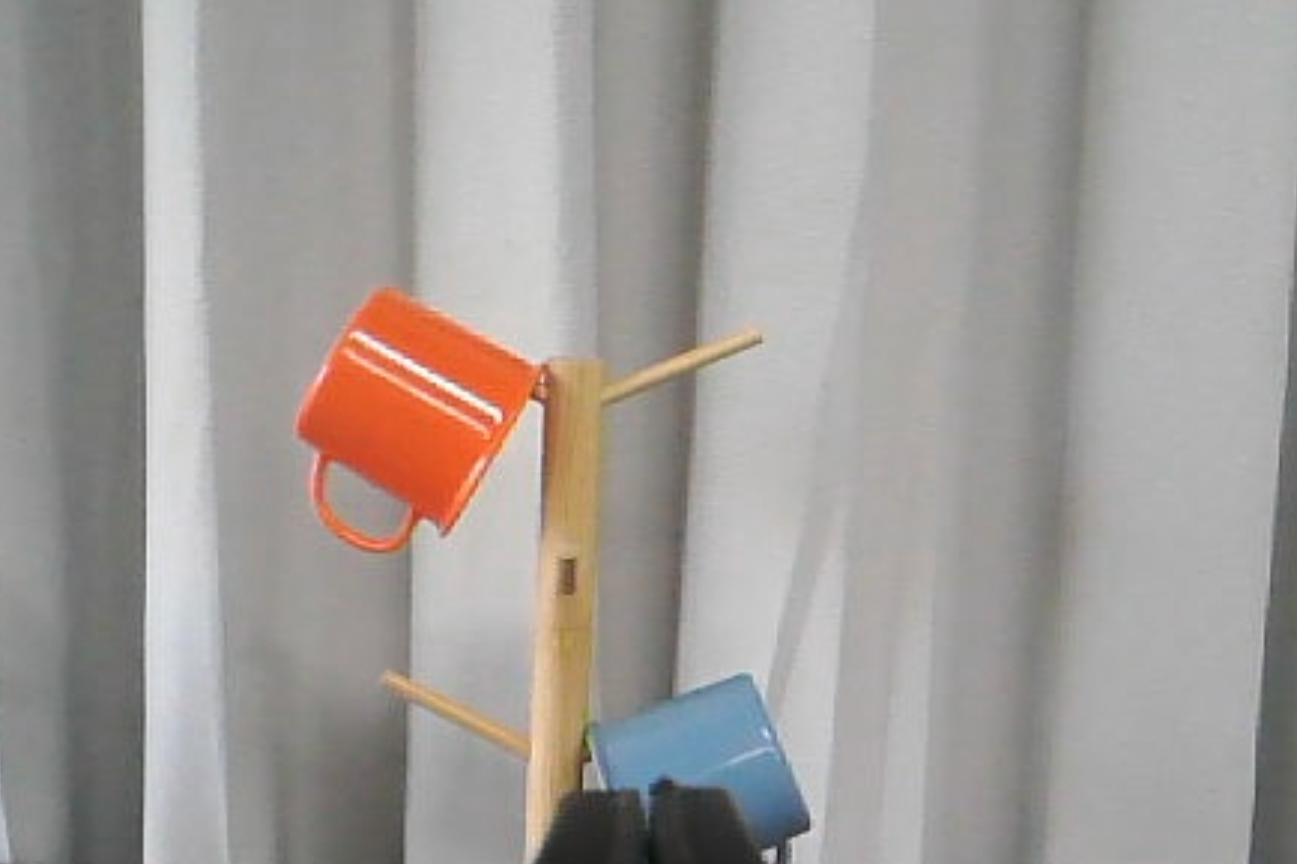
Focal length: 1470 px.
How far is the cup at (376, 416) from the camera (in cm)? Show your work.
True span ≈ 6.5 cm
Edge pixels: (316, 384), (481, 473)
Span in pixels = √((481 − 316)² + (473 − 384)²) = 187 px
Depth = focal length × true span ÷ span in pixels = 1470 × 6.5 ÷ 187 = 51.1 cm
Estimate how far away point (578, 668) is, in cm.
54.8
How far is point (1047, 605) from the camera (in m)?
0.694
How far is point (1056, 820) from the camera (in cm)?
70.5
